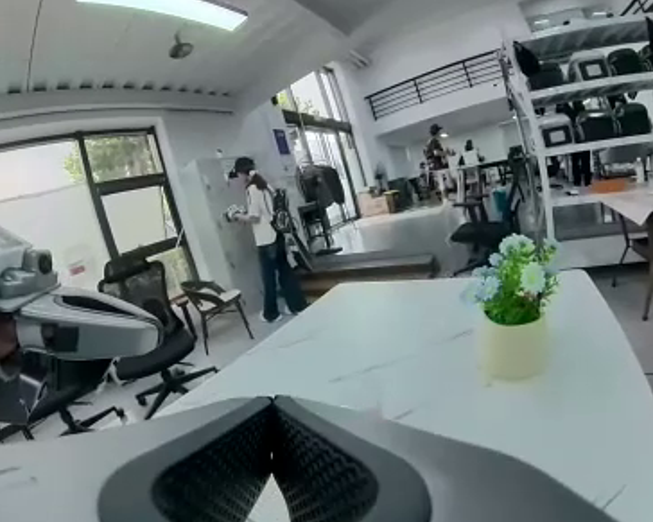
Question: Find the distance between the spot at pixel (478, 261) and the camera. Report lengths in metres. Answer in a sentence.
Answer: From the lens, the spot at pixel (478, 261) is about 2.599 metres away.

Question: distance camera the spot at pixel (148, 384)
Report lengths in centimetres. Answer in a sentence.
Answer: Measured from the camera, the spot at pixel (148, 384) is 182.9 centimetres away.

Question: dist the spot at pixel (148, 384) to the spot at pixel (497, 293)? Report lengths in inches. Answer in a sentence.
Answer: The distance from the spot at pixel (148, 384) to the spot at pixel (497, 293) is 97.7 inches.

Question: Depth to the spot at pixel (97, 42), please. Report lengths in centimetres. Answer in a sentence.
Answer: In camera coordinates, the spot at pixel (97, 42) has a depth of 134.0 centimetres.

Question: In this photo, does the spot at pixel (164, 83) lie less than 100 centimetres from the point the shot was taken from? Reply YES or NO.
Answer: NO

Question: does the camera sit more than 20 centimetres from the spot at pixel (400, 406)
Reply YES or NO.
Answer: YES

